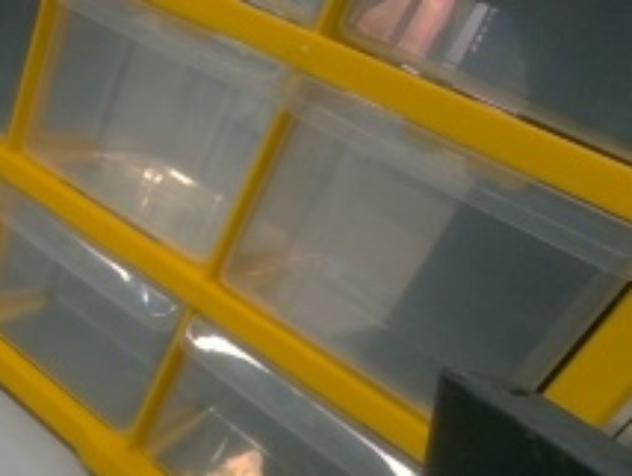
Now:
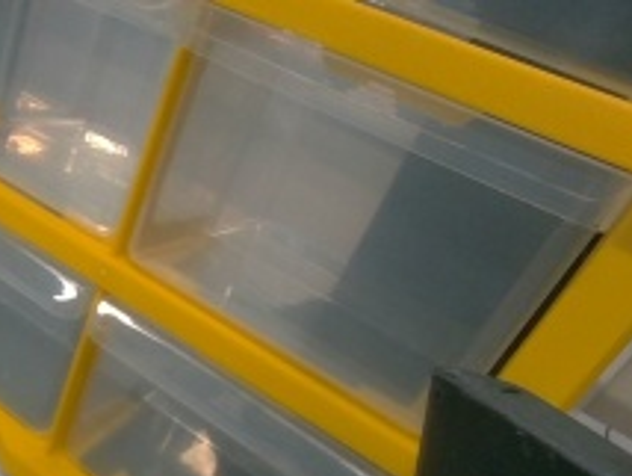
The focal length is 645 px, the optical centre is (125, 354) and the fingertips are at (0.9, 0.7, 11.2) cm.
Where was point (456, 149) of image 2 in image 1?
[505, 203]
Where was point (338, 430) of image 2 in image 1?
[396, 437]
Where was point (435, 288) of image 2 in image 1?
[483, 320]
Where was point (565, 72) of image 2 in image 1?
[603, 150]
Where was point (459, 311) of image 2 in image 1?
[504, 342]
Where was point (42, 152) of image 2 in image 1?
[142, 187]
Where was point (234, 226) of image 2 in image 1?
[302, 260]
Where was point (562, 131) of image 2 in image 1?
[601, 197]
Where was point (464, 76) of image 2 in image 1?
[522, 149]
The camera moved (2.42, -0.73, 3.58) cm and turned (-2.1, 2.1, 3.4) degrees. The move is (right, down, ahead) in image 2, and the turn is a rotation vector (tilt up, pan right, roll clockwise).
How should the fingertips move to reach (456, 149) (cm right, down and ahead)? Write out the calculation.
In image 1: (505, 203)
Lens distortion: small, but the point shifts too little to triangulate reliably
Depth ~ 14.9 cm
Right of the camera = (x - centre x) * depth / focal length = (456 - 125) * 14.9 / 645 = 7.6 cm
Down from the camera = (y - centre y) * depth / focal length = (149 - 354) * 14.9 / 645 = -4.7 cm
From the fingertips = (right, down, depth) - fingertips = (7.6, -4.7, 14.9) - (0.9, 0.7, 11.2) = (6.7, -5.4, 3.7) cm
Between the fingers? no
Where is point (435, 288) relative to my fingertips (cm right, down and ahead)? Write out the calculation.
In image 1: (483, 320)
Lens distortion: small, but the point shifts too little to triangulate reliably
Depth ~ 17.1 cm
Right of the camera = (x - centre x) * depth / focal length = (435 - 125) * 17.1 / 645 = 8.2 cm
Down from the camera = (y - centre y) * depth / focal length = (288 - 354) * 17.1 / 645 = -1.7 cm
From the fingertips = (right, down, depth) - fingertips = (8.2, -1.7, 17.1) - (0.9, 0.7, 11.2) = (7.3, -2.4, 5.9) cm
Between the fingers? no
